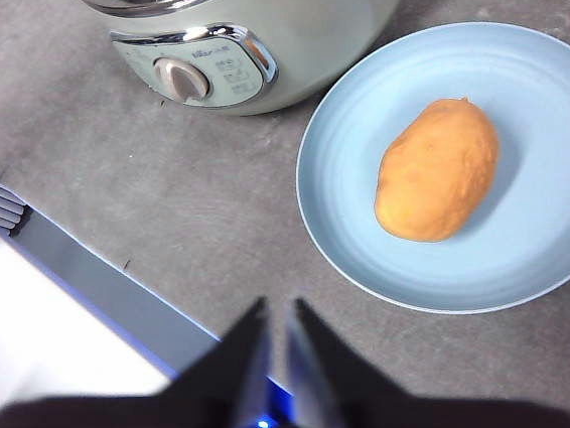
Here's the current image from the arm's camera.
Between the point at x=456, y=55 and the point at x=142, y=221, the lens is nearest to the point at x=456, y=55.
Between the point at x=506, y=154 and the point at x=237, y=225, the nearer to the camera turns out to be the point at x=506, y=154.
In camera coordinates, the point at x=167, y=12 has a depth of 0.274 m.
